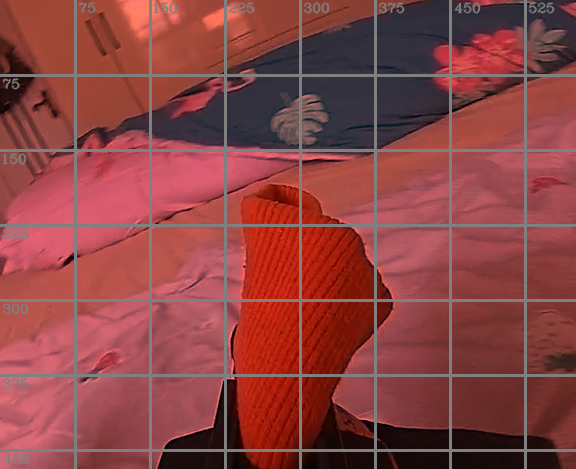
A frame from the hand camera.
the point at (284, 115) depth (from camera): 98.3 cm.
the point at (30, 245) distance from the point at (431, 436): 123.7 cm.
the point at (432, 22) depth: 89.4 cm.
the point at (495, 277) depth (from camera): 41.3 cm.
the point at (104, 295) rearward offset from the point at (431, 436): 67.0 cm.
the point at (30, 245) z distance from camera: 118.7 cm.
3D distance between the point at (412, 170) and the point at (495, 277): 36.2 cm.
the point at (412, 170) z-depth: 75.0 cm.
